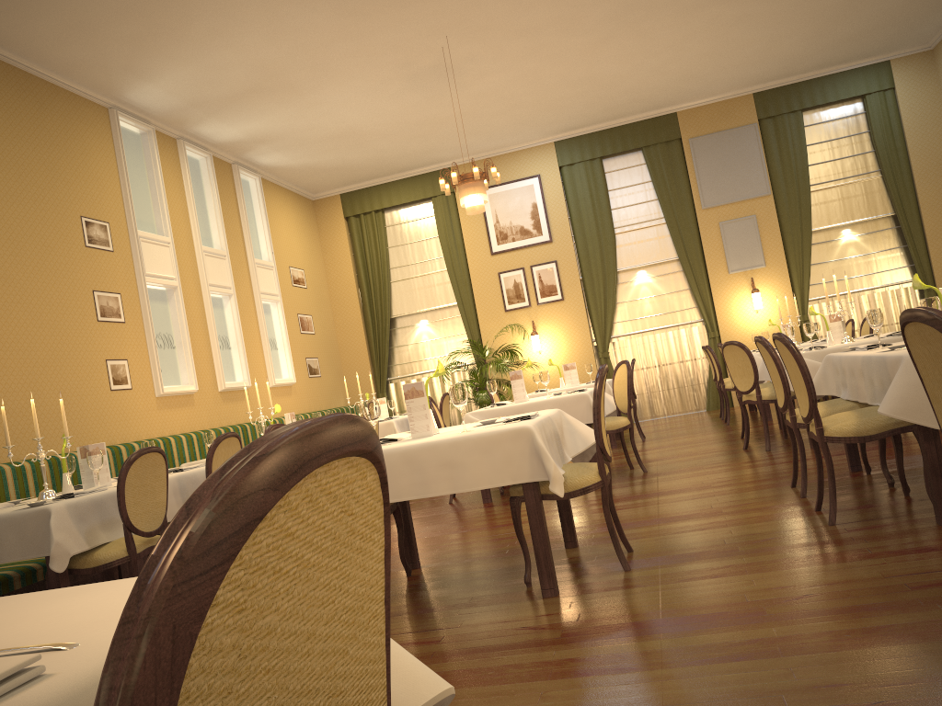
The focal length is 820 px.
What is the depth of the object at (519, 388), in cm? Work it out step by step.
Edge pixels: (515, 369), (521, 402)
Actual size ≈ 28.5 cm
Size in pixels = √((521 − 515)² + (402 − 369)²) = 34 px
Distance = focal length × actual size ÷ size in pixels = 820 × 28.5 ÷ 34 = 687.4 cm
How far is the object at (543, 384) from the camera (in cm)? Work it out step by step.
Edge pixels: (546, 370), (542, 394)
Actual size ≈ 20.3 cm
Size in pixels = √((546 − 542)² + (394 − 370)²) = 24 px
Distance = focal length × actual size ÷ size in pixels = 820 × 20.3 ÷ 24 = 693.6 cm
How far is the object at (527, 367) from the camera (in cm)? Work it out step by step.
Edge pixels: (524, 357), (527, 397)
Actual size ≈ 35.3 cm
Size in pixels = √((527 − 524)² + (397 − 357)²) = 40 px
Distance = focal length × actual size ÷ size in pixels = 820 × 35.3 ÷ 40 = 723.6 cm
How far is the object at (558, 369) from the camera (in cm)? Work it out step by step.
Edge pixels: (549, 358), (564, 386)
Actual size ≈ 37.9 cm
Size in pixels = √((564 − 549)² + (386 − 358)²) = 32 px
Distance = focal length × actual size ÷ size in pixels = 820 × 37.9 ÷ 32 = 971.2 cm
